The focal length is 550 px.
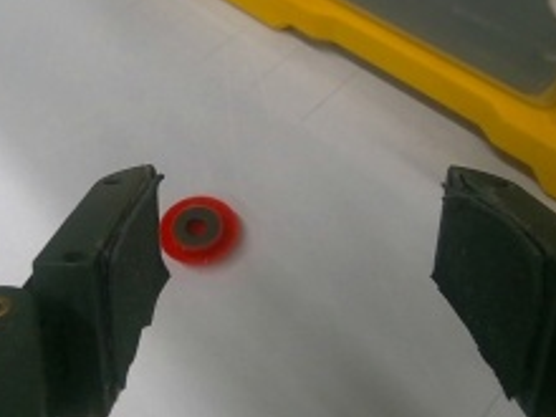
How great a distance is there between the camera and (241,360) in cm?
18.0

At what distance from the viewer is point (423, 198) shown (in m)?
0.212

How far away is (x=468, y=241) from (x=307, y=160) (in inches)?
5.03

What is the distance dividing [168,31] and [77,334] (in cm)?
22.2

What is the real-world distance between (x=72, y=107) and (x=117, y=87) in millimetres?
22

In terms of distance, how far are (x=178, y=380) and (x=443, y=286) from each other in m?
0.097

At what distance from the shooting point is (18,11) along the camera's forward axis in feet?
0.920

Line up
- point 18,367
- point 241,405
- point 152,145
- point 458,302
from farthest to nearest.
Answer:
1. point 152,145
2. point 241,405
3. point 458,302
4. point 18,367

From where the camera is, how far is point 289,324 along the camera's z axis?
7.34 inches

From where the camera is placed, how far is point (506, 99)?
20.6cm

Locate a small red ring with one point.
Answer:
[198, 231]

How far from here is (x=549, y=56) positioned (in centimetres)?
18.6

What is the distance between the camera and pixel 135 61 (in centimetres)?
25.7

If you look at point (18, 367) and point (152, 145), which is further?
point (152, 145)

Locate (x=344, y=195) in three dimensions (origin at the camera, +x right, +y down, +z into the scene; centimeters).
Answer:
(2.6, -0.5, 21.4)

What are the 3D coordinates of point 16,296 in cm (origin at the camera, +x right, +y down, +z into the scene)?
(-3.5, 1.2, 7.3)

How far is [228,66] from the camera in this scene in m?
0.254

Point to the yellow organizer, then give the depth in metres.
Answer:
(428, 31), 0.215 metres

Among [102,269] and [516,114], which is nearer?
[102,269]
